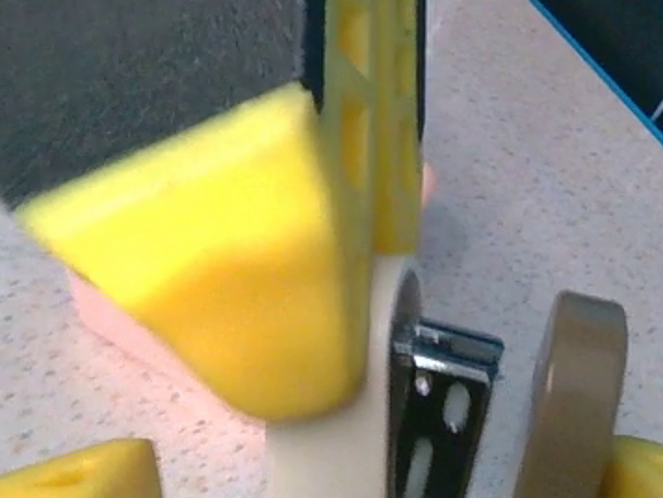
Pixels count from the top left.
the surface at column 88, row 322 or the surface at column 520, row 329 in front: the surface at column 88, row 322
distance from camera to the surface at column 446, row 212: 46.0 cm
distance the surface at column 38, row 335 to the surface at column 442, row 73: 36.6 cm
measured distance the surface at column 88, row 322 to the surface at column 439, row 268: 19.6 cm
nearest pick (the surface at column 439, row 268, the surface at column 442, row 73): the surface at column 439, row 268
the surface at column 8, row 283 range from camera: 34.7 cm
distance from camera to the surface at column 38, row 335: 33.4 cm
